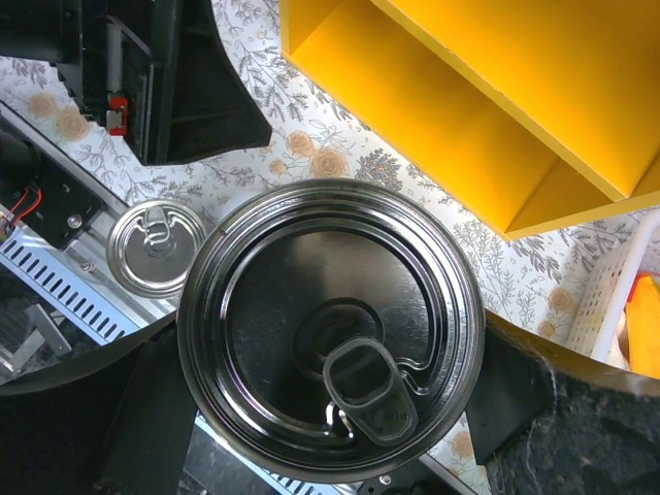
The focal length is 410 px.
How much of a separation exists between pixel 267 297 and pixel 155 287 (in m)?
0.260

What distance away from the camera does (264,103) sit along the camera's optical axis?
47.0cm

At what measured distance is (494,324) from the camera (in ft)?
0.361

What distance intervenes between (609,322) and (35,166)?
0.598m

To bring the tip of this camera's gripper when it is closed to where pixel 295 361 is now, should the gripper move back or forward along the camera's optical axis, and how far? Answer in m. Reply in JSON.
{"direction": "back", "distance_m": 0.037}

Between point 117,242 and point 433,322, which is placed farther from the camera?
point 117,242

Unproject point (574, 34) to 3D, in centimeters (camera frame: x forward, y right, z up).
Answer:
(29.6, 17.9, 16.2)

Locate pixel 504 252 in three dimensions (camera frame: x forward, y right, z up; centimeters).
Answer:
(47.7, 20.3, 0.0)

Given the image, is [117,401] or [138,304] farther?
[138,304]

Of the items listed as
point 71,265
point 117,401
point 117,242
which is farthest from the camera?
point 71,265

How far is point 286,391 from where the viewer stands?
11.1 cm

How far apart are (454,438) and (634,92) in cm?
37.4

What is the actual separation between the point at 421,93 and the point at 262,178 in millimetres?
212

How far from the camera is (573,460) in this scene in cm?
6.8

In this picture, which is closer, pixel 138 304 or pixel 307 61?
pixel 138 304

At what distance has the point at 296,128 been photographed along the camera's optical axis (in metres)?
0.471

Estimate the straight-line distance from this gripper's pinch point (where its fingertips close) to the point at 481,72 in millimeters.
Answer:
227

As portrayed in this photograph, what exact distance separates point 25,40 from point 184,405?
17.0 centimetres

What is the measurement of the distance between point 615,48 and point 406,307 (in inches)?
12.40

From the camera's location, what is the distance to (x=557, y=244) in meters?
0.483

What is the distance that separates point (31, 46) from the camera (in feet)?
0.570

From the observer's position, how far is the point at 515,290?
1.554 ft

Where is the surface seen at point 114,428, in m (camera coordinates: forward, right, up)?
(0.080, -0.044, -0.035)

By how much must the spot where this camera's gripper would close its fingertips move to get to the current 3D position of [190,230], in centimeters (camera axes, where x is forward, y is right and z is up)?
(19.5, -12.2, 3.7)

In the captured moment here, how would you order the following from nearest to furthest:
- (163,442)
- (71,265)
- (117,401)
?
(117,401) → (163,442) → (71,265)

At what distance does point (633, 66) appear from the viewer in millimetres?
298

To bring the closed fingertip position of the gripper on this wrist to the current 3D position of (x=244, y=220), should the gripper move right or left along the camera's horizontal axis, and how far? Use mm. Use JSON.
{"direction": "left", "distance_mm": 23}
